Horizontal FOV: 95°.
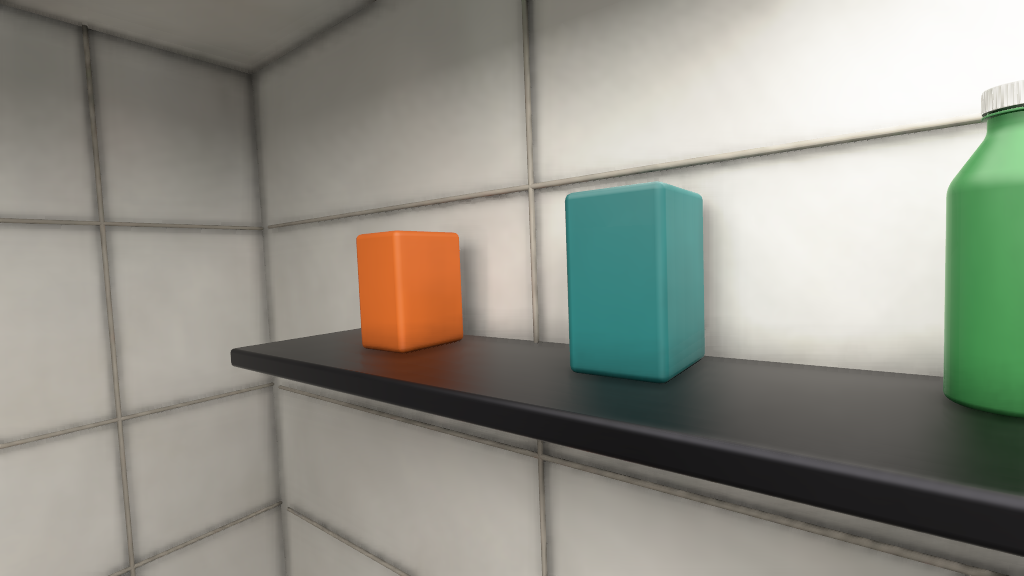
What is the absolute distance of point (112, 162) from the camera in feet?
2.982

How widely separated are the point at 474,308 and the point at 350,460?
49.0cm

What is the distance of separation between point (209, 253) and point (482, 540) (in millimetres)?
844

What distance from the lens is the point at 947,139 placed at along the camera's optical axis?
396 mm

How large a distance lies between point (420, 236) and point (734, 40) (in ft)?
1.391

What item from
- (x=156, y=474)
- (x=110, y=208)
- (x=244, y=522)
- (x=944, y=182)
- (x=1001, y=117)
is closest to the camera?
(x=1001, y=117)

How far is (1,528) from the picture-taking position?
0.794 metres

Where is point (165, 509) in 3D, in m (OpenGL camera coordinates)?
(-0.726, -0.464, -0.980)

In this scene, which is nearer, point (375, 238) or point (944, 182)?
point (944, 182)

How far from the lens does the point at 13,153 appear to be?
0.803 metres

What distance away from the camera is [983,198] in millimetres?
308

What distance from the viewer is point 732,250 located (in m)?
0.503

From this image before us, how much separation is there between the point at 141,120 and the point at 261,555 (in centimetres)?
101.7

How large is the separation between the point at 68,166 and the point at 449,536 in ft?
3.158

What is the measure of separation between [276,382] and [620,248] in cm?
102.0

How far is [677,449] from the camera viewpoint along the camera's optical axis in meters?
0.300

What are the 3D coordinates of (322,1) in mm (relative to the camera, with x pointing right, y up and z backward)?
(-333, 503, -820)

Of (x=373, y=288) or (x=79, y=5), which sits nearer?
(x=373, y=288)

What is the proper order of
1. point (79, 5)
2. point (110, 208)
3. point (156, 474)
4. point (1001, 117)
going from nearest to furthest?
point (1001, 117) → point (79, 5) → point (110, 208) → point (156, 474)

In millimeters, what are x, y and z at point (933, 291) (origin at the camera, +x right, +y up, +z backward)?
(368, -3, -408)

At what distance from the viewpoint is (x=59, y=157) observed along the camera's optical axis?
2.786 feet

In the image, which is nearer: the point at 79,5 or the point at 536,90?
the point at 536,90

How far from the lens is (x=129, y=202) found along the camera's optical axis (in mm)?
930
